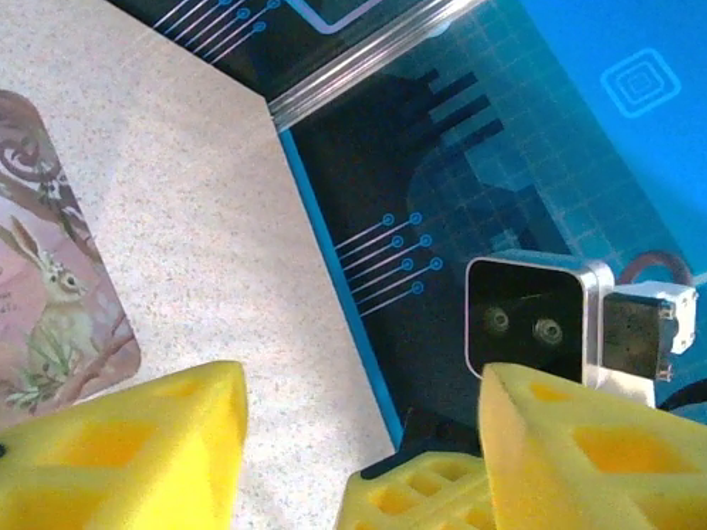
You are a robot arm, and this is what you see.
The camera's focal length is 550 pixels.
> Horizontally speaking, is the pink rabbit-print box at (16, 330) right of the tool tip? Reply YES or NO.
NO
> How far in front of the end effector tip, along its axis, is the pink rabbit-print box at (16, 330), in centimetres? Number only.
12
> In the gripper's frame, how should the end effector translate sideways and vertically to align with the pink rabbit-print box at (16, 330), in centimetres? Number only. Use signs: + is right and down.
-16, 10
